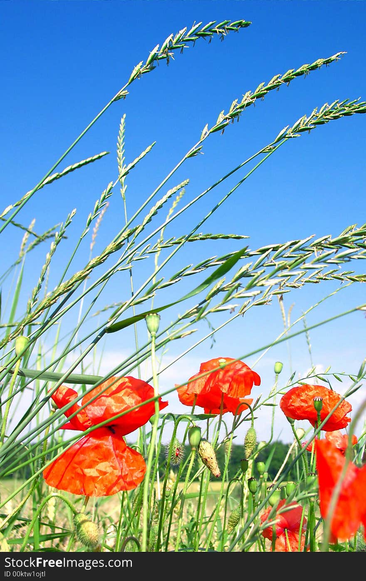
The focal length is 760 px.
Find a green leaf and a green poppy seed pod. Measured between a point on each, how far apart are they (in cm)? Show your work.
Green leaf: at (185, 297), depth ≈ 40.3 cm
Green poppy seed pod: at (208, 457), depth ≈ 43.6 cm
Difference in the image plane ≈ 9.3 cm
Depth difference = 43.6 - 40.3 = 3.3 cm
Straight-line distance = √(difference in the image plane² + depth difference²) = √(9.3² + 3.3²) = 9.9 cm
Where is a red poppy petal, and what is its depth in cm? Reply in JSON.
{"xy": [96, 466], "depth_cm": 42.8}
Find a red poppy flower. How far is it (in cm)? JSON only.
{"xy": [105, 441], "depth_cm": 43.7}
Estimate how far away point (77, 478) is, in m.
0.425
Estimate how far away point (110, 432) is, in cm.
44.4
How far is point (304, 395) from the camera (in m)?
0.525
